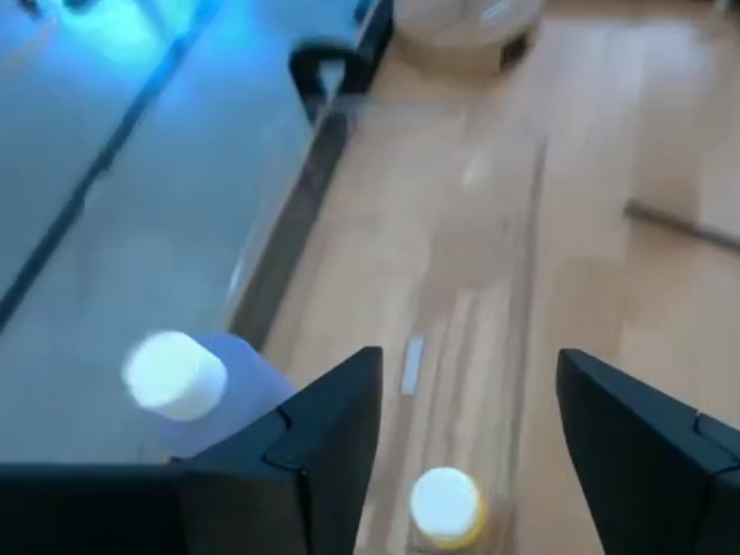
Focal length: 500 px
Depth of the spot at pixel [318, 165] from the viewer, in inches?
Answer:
Roughly 16.7 inches.
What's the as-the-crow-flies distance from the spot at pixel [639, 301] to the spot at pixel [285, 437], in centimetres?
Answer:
Straight line: 32.0 centimetres.
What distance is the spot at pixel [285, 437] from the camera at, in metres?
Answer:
Its depth is about 0.067 metres.
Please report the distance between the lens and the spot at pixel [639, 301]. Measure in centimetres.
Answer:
Estimated at 32.2 centimetres.
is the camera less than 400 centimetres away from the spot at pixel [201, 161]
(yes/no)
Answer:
yes
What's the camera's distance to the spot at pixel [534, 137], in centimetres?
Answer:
About 40.7 centimetres.
